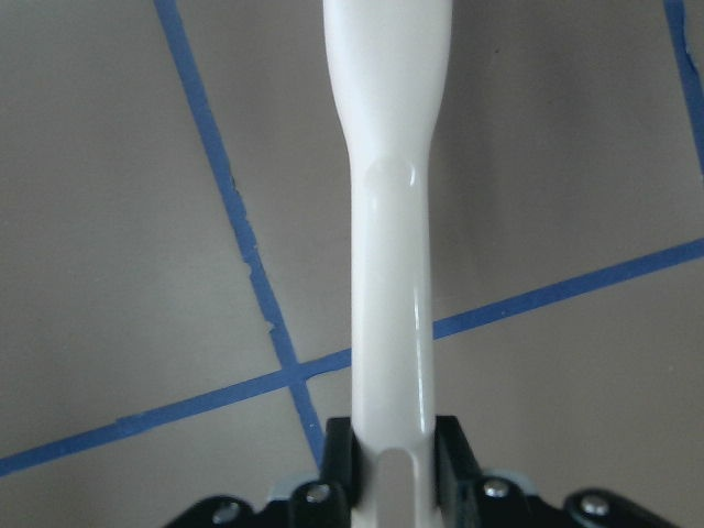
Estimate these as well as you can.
Estimate depth: the surface at 173,265.
From where the picture was taken, the surface at 173,265 is about 26.7 centimetres away.
How far would I have to move to get from the surface at 572,290 to the surface at 173,265 in a straight line?
The distance separating the surface at 572,290 and the surface at 173,265 is roughly 21.3 centimetres.
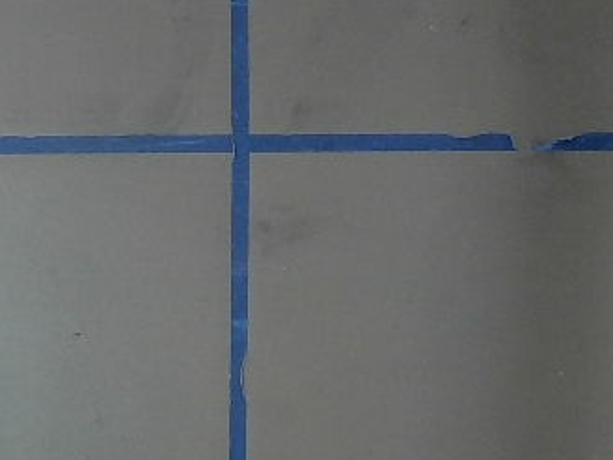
Estimate depth: the surface at 487,146.
From where the picture was taken, the surface at 487,146 is about 49.8 centimetres away.
How far would I have to move to get from the surface at 185,341 to the surface at 438,297 in a straight line?
The distance separating the surface at 185,341 and the surface at 438,297 is roughly 14.7 centimetres.
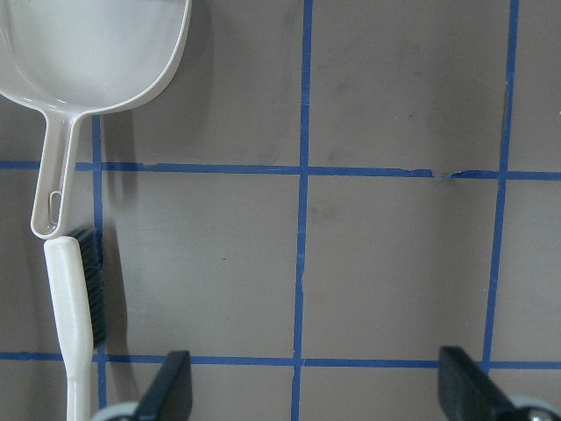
Estimate depth: the surface at 233,105.
From where the picture was taken, the surface at 233,105 is about 47.0 centimetres away.
How far would I have to move to get from the surface at 182,200 to the surface at 429,93 in a straight line?
The distance separating the surface at 182,200 and the surface at 429,93 is roughly 31.4 centimetres.
